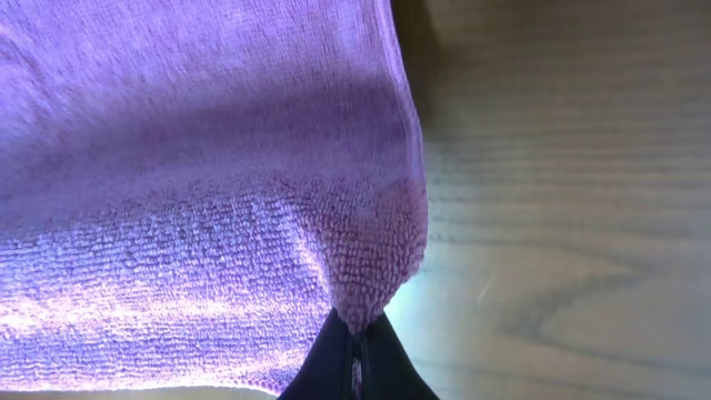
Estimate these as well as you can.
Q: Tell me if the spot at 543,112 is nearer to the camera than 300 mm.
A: yes
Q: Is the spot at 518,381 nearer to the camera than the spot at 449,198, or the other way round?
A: the spot at 449,198
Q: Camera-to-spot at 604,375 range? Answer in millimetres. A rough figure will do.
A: approx. 174 mm
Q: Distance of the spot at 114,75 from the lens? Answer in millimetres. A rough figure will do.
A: approx. 147 mm
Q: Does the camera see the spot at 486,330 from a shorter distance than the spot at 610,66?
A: no
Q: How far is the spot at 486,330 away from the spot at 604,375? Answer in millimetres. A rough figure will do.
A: approx. 62 mm
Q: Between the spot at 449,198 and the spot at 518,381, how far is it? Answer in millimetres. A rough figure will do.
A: approx. 113 mm
